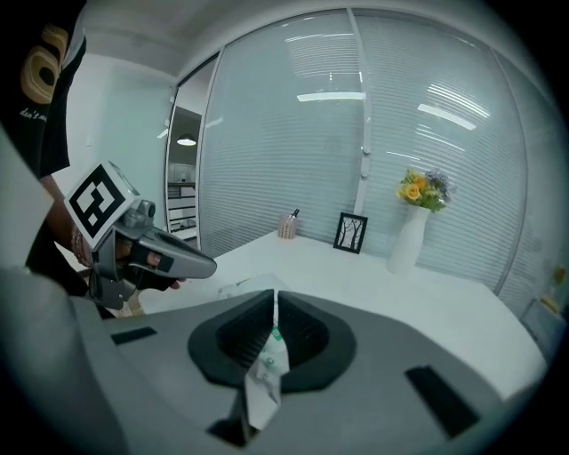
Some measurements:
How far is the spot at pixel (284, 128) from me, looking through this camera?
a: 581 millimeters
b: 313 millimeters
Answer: a
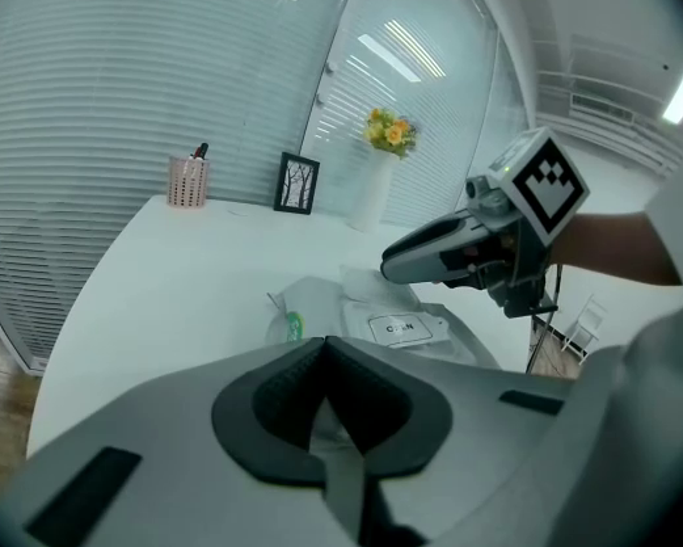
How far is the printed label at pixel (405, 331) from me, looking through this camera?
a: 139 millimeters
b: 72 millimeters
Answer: a
